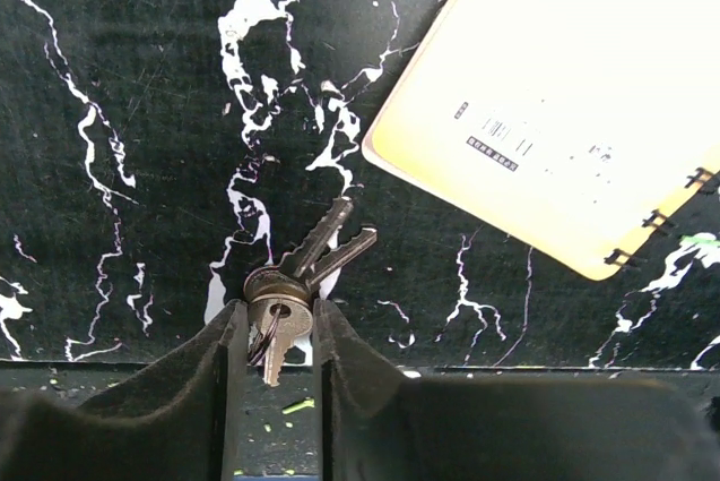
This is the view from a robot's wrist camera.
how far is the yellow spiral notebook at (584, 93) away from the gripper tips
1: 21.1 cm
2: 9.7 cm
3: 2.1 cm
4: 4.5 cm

2: 9.7 cm

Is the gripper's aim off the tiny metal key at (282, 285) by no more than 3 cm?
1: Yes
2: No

1: Yes

